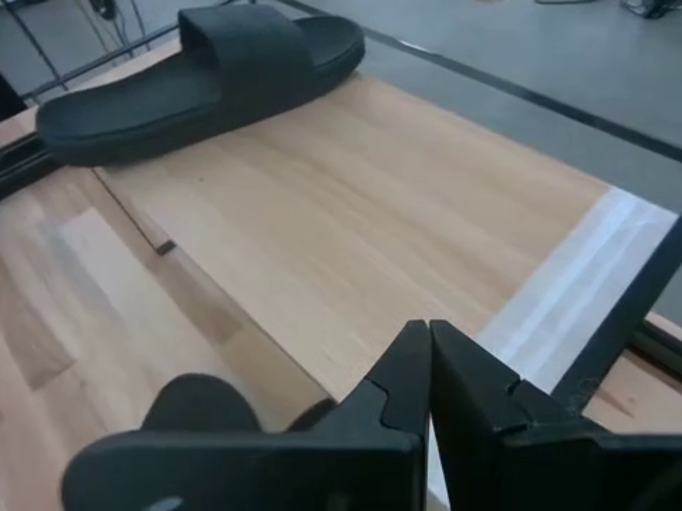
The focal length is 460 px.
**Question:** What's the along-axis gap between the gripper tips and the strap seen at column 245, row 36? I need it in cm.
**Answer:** about 24.4 cm

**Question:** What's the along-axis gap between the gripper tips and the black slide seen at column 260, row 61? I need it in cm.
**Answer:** about 23.9 cm

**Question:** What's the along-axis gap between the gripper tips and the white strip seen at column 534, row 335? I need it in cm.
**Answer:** about 9.2 cm

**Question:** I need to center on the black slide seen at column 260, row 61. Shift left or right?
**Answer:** left

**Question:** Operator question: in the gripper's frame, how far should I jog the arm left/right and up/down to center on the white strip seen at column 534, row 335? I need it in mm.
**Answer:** right by 59 mm / down by 53 mm

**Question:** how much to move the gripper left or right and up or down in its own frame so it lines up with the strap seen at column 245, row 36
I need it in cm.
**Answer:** left by 10.4 cm / up by 8.7 cm

